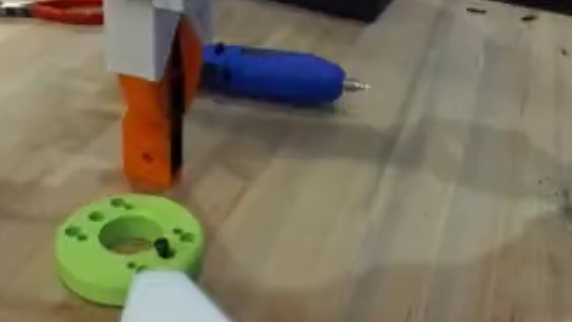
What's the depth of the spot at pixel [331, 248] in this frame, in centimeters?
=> Close to 43.0 cm.
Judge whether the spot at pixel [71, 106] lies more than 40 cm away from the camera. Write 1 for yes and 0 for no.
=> 1
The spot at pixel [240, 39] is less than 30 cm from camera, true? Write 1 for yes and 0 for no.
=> 0
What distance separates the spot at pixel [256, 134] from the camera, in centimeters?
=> It's about 55.0 cm away.
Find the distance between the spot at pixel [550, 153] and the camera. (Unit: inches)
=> Estimated at 22.4 in.
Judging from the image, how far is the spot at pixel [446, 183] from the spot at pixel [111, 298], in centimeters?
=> Somewhere around 28.0 cm.
